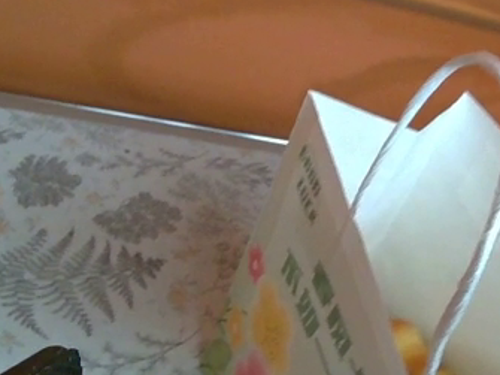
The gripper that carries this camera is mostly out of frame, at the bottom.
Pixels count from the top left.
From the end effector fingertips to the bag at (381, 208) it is 25.2 centimetres.
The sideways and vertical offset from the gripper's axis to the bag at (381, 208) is 3.2 centimetres right and 10.0 centimetres down.
